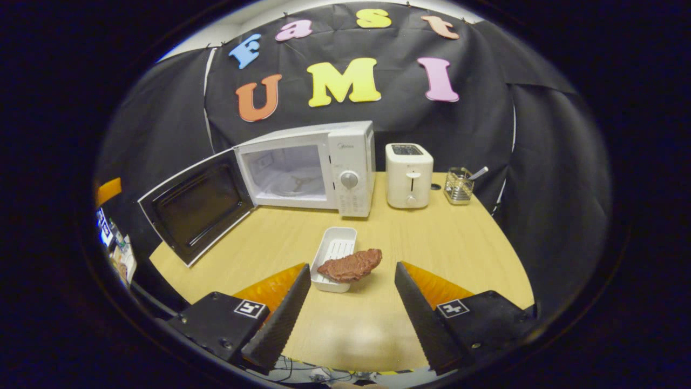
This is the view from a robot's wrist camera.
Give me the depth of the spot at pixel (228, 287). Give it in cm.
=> 26.1 centimeters
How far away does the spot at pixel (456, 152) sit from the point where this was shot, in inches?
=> 27.2 inches
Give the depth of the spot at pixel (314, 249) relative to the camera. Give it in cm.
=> 36.7 centimeters
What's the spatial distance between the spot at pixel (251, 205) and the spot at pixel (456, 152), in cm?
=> 91.6 centimeters
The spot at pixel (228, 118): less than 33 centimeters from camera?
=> no
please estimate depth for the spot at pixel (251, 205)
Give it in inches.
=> 20.4 inches
